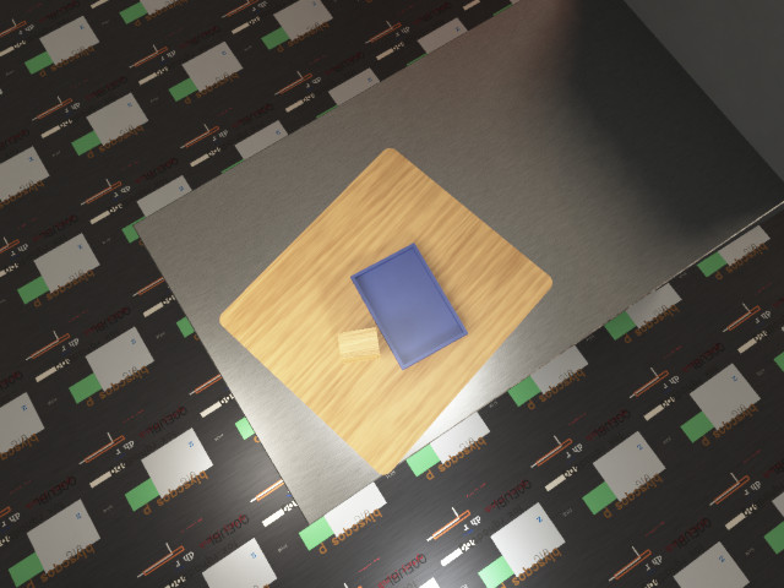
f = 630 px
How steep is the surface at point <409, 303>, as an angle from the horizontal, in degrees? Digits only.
0

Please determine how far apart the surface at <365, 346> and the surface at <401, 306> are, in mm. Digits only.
101

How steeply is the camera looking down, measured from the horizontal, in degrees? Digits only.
75

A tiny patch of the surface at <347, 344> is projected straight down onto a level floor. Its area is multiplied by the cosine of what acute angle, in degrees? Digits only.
0

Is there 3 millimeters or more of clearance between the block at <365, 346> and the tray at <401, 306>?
yes

